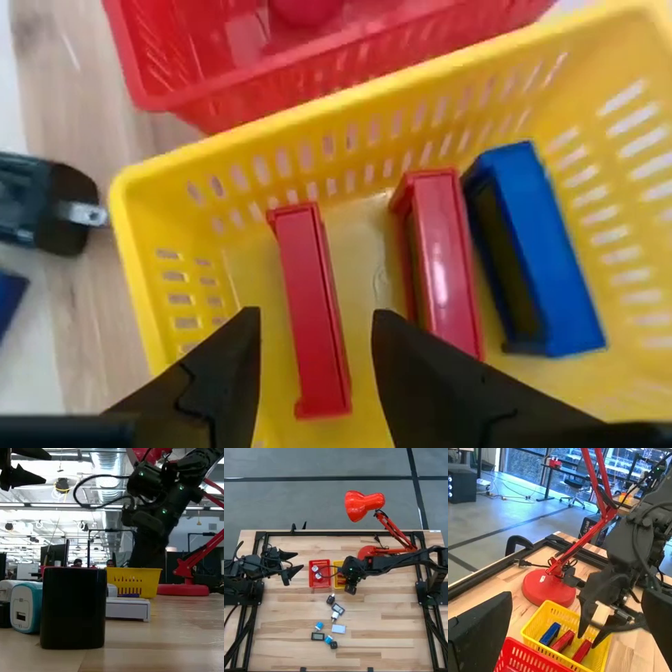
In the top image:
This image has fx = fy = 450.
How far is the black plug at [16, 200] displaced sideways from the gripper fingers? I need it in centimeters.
9.7 cm to the left

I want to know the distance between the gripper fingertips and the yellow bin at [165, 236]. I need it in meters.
approximately 0.053 m

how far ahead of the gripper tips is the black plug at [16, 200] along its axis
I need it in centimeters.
approximately 4.9 cm

